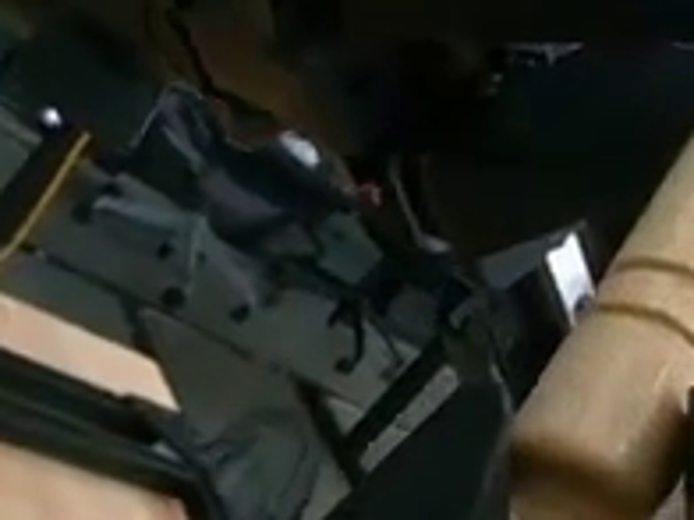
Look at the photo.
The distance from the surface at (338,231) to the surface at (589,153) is 3.88 m.
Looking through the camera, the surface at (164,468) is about 0.80 m away.
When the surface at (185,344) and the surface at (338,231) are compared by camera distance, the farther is the surface at (338,231).
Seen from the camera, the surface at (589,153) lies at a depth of 0.18 m.
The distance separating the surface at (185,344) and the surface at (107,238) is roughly 0.45 m.
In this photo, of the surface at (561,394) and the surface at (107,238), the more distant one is the surface at (107,238).
